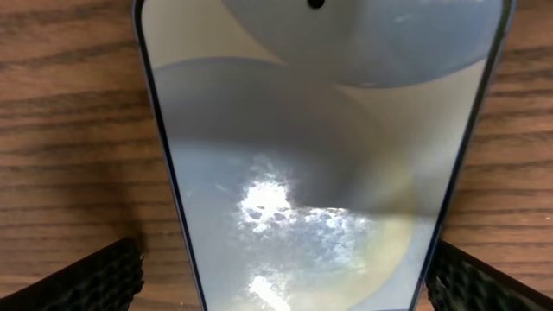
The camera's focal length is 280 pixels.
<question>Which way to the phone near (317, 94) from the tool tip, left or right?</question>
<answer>right</answer>
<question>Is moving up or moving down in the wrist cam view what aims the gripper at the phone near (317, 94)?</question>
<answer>up</answer>
